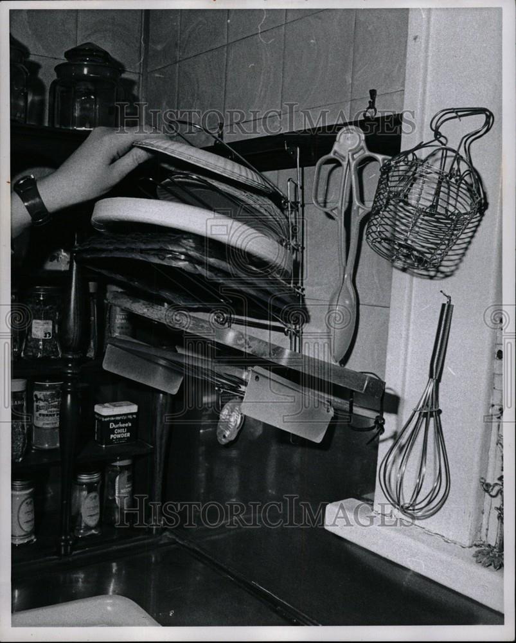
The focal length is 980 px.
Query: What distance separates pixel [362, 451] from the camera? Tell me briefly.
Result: Somewhere near 1.31 meters.
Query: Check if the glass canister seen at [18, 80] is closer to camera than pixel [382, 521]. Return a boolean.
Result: false
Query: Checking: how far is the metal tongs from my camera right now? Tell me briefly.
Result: 1.30 meters, roughly.
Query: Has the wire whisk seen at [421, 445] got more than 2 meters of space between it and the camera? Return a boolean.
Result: false
